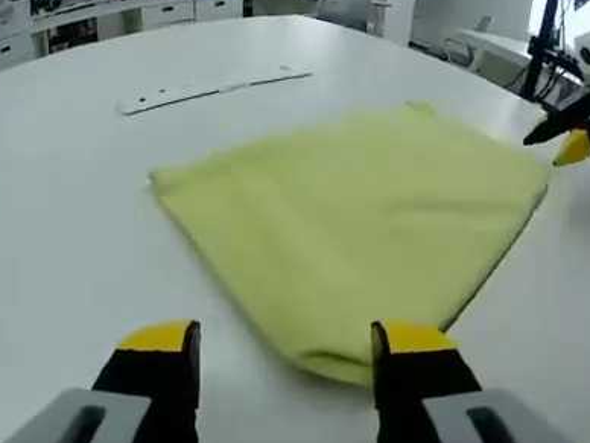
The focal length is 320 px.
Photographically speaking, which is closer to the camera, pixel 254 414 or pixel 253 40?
pixel 254 414

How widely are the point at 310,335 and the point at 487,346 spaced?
103 millimetres

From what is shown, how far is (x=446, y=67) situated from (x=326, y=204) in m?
0.627

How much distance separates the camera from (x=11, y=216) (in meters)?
0.184

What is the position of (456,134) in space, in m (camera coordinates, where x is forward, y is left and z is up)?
(0.334, -0.192, 0.097)

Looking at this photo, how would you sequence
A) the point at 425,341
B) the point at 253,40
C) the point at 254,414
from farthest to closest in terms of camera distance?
the point at 253,40, the point at 254,414, the point at 425,341

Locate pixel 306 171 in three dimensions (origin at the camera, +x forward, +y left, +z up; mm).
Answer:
(253, -9, 40)

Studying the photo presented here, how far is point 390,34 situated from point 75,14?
392.5 centimetres

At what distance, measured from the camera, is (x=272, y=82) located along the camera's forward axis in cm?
41.8

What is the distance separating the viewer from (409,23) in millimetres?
3931

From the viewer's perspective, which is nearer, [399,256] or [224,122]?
[399,256]

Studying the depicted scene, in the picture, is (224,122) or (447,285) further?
(224,122)

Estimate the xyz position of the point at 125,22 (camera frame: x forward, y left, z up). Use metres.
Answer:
(1.968, 1.380, 1.588)

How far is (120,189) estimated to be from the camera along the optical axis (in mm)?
224

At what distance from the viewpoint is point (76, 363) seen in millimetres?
123

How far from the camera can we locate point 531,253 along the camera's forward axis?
20.6 cm

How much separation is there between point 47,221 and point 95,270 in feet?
0.238

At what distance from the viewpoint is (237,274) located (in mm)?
174

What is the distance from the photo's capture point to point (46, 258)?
0.544ft

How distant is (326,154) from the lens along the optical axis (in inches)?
10.83

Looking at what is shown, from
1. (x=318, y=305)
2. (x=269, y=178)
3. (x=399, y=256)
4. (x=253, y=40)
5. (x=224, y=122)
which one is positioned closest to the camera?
(x=318, y=305)

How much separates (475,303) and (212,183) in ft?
0.653

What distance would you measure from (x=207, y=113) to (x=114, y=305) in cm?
24.4
